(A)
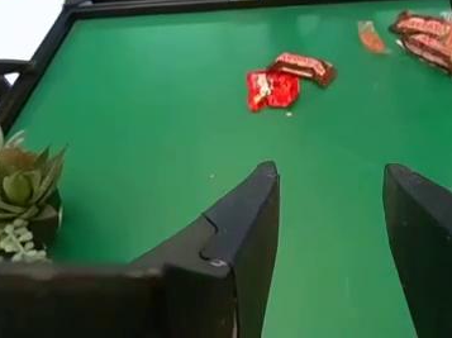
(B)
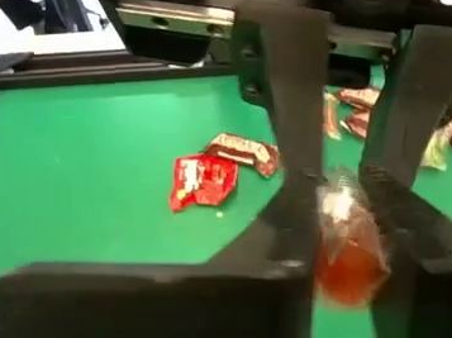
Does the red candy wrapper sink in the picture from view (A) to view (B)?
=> yes
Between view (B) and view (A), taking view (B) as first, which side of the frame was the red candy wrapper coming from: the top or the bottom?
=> the bottom
